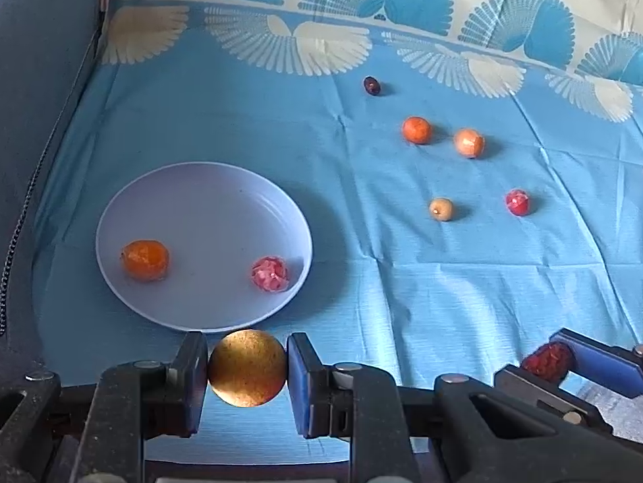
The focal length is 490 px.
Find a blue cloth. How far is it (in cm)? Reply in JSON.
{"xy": [624, 258], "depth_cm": 50.5}
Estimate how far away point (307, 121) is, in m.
0.614
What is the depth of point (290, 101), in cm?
63.5
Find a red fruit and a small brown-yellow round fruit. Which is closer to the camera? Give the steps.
Red fruit: pixel (551, 363), depth ≈ 17.7 cm
Small brown-yellow round fruit: pixel (247, 363), depth ≈ 13.0 cm
Comparison: 13.0 < 17.7
Closer to the camera: small brown-yellow round fruit
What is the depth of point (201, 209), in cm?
48.7
